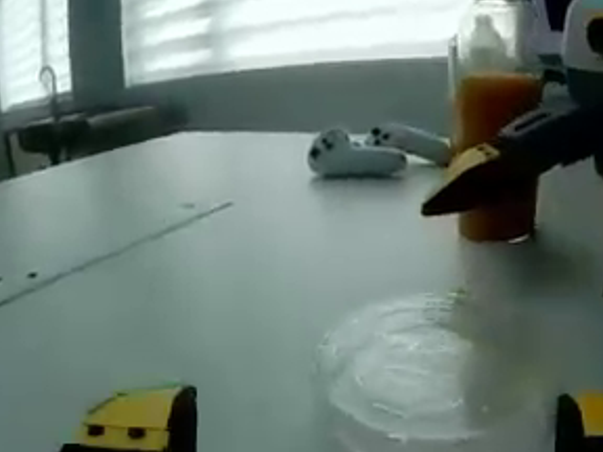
From where this photo was taken, how far away is the spot at (36, 360)? 306mm
How much distance separates the camera from the spot at (313, 99)? 1527mm
Taking depth into account, what's the distance between the spot at (313, 99) and the spot at (514, 400)? 1425mm
Compute the depth of the spot at (451, 390) in camera coordinates. 235mm
how much farther is the spot at (7, 9) compared to the spot at (344, 398) 3367mm
Would you say the spot at (514, 400) sits under 90mm away from the camera? Reply YES or NO. NO
Distance of the spot at (340, 377) from the lens? 265mm
Distance from the spot at (344, 398) to the spot at (451, 390)? 63mm
